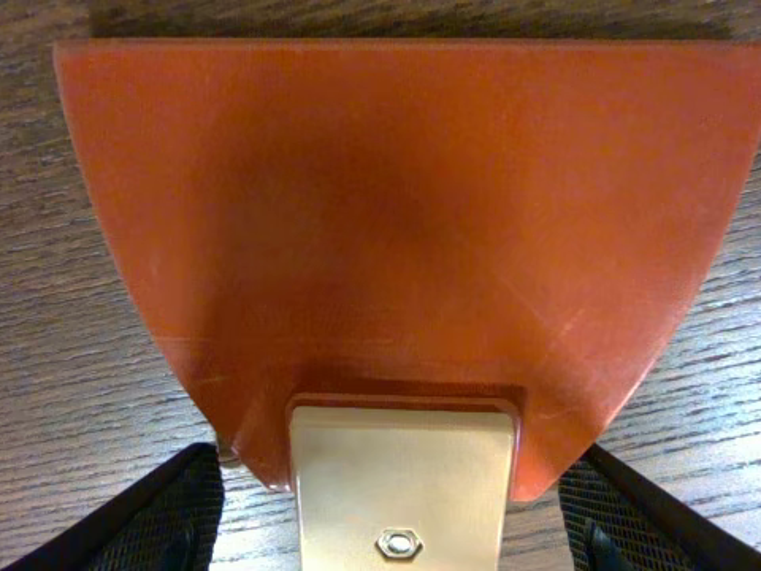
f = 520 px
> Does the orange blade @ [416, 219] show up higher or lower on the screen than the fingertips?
higher
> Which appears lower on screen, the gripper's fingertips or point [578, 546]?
point [578, 546]
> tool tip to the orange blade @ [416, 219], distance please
49 millimeters
